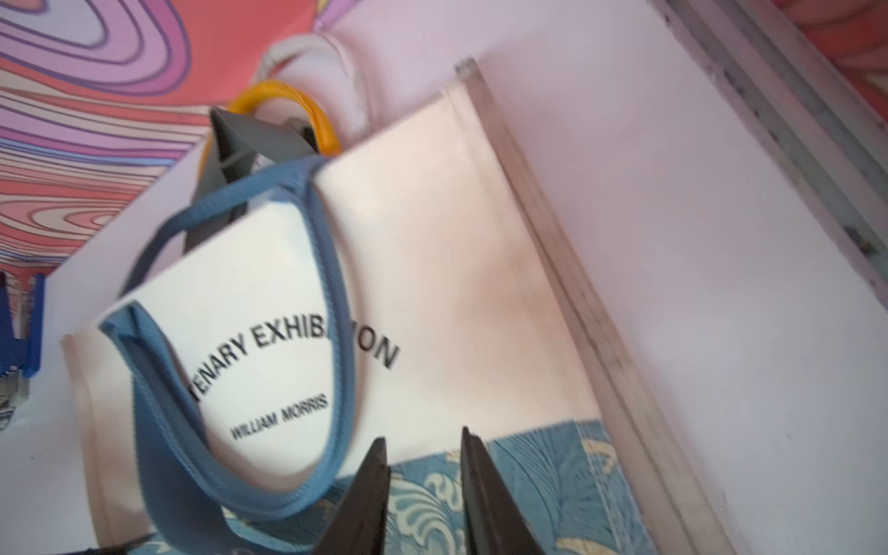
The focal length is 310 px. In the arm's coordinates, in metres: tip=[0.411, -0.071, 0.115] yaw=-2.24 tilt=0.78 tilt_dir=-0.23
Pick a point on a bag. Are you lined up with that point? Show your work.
Bag: pixel (458, 336)
Going straight down, the gripper lands at: (480, 418)
Gap right in the picture ≈ -0.010 m
Gap up in the picture ≈ 0.037 m
Picture right, in the arm's axes = (cos(yaw), sin(yaw)) = (cos(-2.24), sin(-2.24)) = (-0.620, -0.784)
Picture up, in the arm's axes = (-sin(yaw), cos(yaw)) = (0.784, -0.620)
Move = gap right × picture right + gap up × picture up = -0.010 × (-0.620, -0.784) + 0.037 × (0.784, -0.620) = (0.035, -0.015) m
Target = tip + move = (0.411, -0.071) + (0.035, -0.015) = (0.446, -0.086) m
Length of the move = √(0.035² + (-0.015)²) = 0.038 m
Lined up (within 0.02 m)? 0.038 ≥ 0.02, so no
